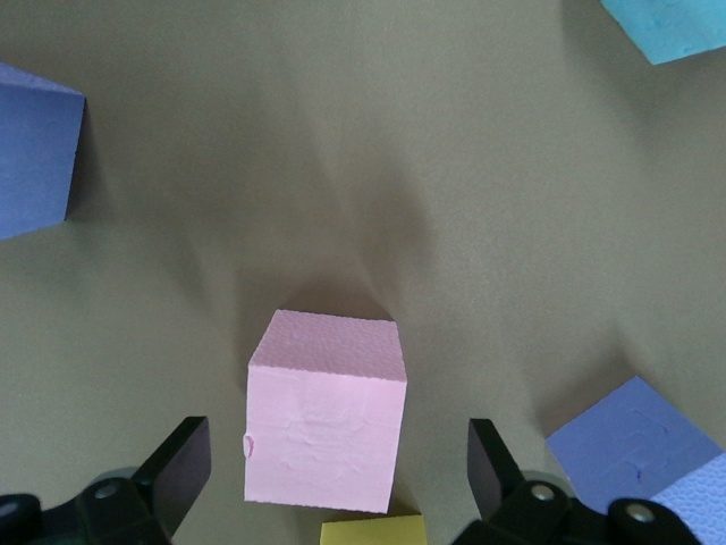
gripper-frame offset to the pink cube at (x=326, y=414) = left: 0.5 centimetres, up: 1.2 centimetres, back: 0.1 centimetres
